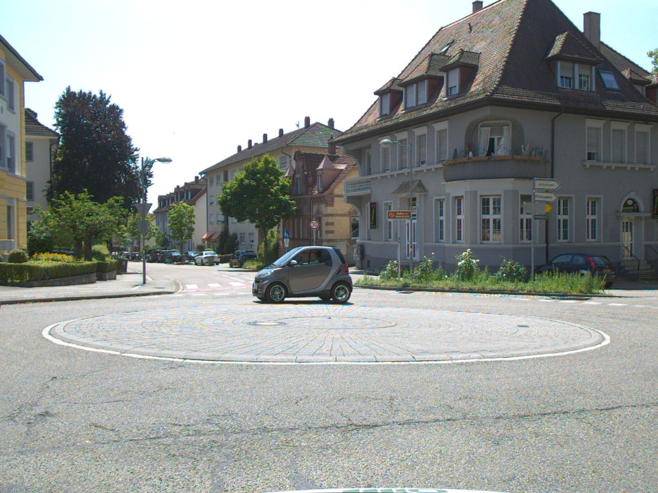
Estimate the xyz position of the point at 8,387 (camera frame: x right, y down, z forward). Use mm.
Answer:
(-3249, 1367, 6911)

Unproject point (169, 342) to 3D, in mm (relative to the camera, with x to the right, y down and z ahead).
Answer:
(-2299, 1320, 9725)

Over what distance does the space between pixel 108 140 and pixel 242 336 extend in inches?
1797

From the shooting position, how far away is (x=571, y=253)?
28771 millimetres

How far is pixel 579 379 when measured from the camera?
7312mm

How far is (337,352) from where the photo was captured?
8621 mm

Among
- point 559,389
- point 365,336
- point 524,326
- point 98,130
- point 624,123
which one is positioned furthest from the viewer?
point 98,130

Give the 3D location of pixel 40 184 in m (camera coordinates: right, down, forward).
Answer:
(-22.69, -4.64, 53.38)

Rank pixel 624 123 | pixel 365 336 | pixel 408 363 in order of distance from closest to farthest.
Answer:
1. pixel 408 363
2. pixel 365 336
3. pixel 624 123

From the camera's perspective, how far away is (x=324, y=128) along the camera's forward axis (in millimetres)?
78060

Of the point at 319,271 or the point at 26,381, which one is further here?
the point at 319,271

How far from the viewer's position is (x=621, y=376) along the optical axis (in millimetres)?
7502

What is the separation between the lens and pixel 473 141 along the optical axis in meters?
33.0

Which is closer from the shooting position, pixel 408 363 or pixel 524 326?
pixel 408 363

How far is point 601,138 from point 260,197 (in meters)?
30.8

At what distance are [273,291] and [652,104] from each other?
27185mm

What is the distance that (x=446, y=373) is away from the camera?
7.38m

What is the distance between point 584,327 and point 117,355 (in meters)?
8.54

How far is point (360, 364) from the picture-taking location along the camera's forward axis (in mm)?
7831

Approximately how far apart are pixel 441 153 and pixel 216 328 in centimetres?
2559

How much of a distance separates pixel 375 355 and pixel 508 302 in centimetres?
1225

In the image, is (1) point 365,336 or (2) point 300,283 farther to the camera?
(2) point 300,283

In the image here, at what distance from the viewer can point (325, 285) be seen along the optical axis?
1865 cm
